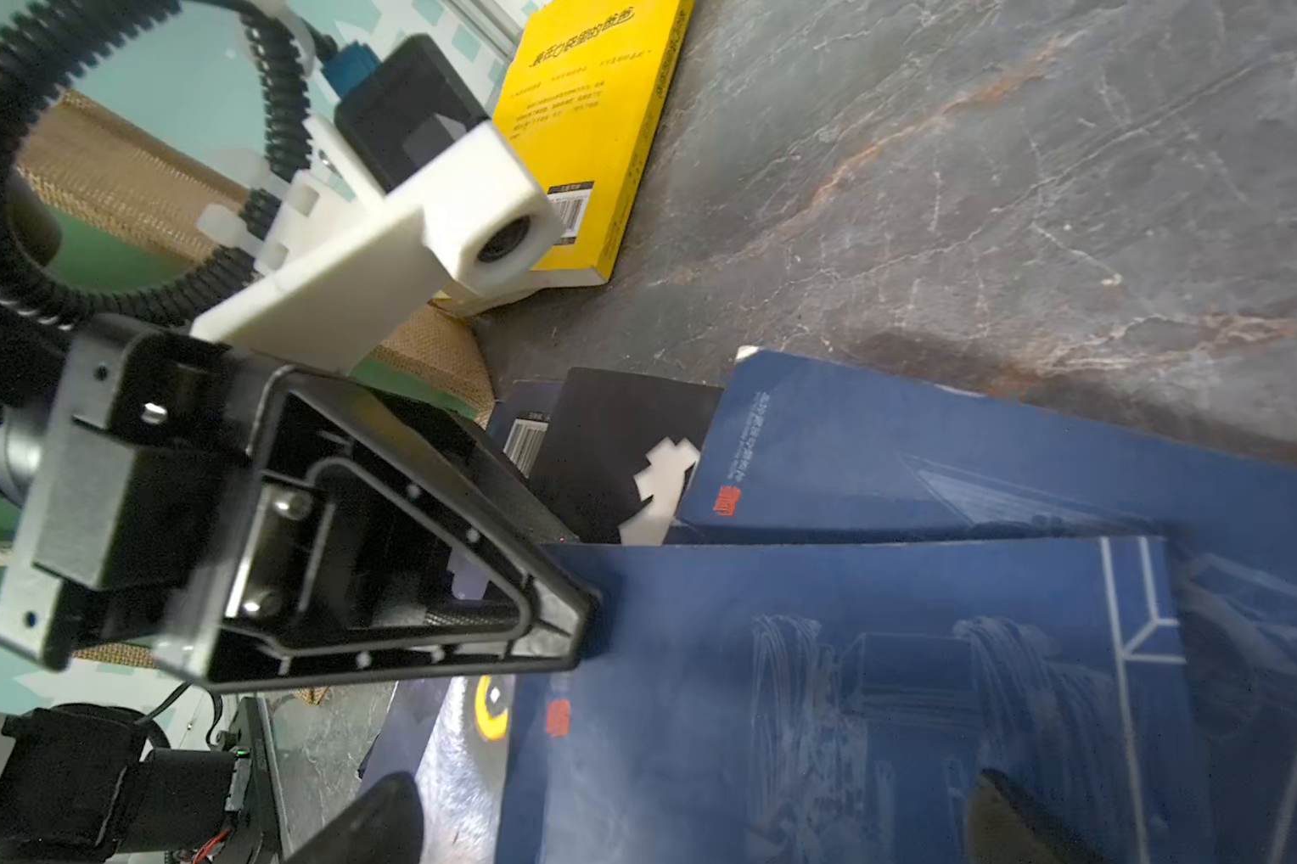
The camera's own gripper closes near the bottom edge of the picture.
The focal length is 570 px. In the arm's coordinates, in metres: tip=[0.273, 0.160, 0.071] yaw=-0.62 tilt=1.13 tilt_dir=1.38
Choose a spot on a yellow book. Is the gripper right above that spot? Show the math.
Yellow book: pixel (592, 116)
Spot straight below the gripper: (769, 820)
Gap right in the image ≈ -0.107 m
Gap up in the image ≈ 0.341 m
Image right, in the arm's axes = (cos(yaw), sin(yaw)) = (cos(-0.62), sin(-0.62)) = (0.814, -0.581)
Image up, in the arm's axes = (-sin(yaw), cos(yaw)) = (0.581, 0.814)
Move = gap right · image right + gap up · image up = -0.107 · (0.814, -0.581) + 0.341 · (0.581, 0.814) = (0.111, 0.340) m
Target = tip + move = (0.273, 0.160) + (0.111, 0.340) = (0.384, 0.500) m
Distance to move = √(0.111² + 0.340²) = 0.358 m
Lined up (within 0.02 m)? 0.358 ≥ 0.02, so no
